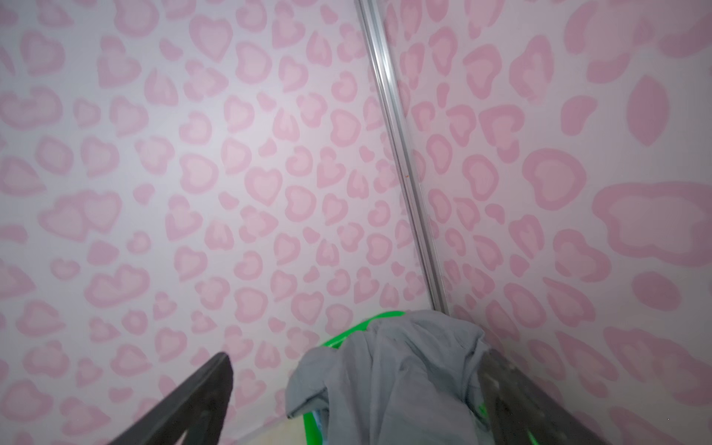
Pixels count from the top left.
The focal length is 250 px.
1. Which is further off, the spot at pixel (561, 237) or the spot at pixel (640, 93)? Tell me briefly.
The spot at pixel (561, 237) is the farther one.
2. Compared with the spot at pixel (530, 140), is the spot at pixel (66, 343) farther from the camera?
Yes.
3. Tell me the distance from the camera to the spot at pixel (123, 368). In mm, please. Tell me briefly.
Somewhere near 470 millimeters.
4. Would the spot at pixel (467, 21) be farther from the viewpoint than the spot at pixel (197, 315)?
No.
